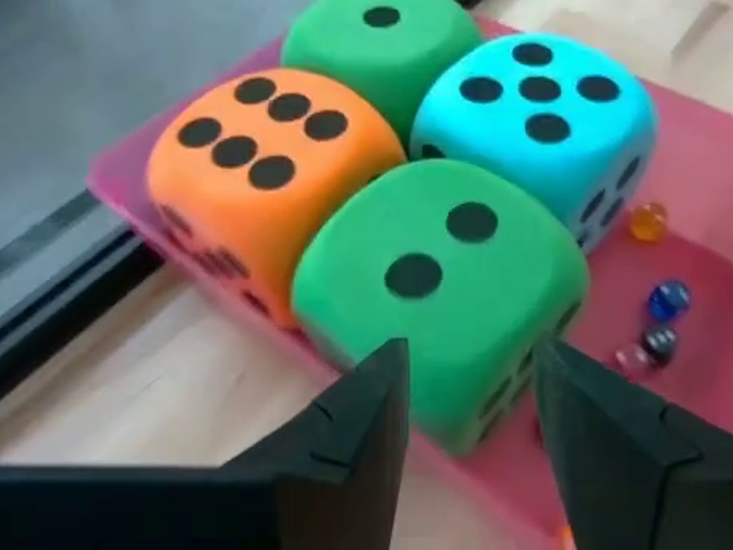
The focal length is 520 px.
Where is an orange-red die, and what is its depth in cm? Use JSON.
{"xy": [278, 142], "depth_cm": 19.1}
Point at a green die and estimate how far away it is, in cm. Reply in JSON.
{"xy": [381, 34], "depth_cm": 22.9}
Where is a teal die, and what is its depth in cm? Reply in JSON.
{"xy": [539, 110], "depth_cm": 19.8}
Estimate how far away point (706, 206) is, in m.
0.244
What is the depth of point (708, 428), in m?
0.068
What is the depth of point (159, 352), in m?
0.237
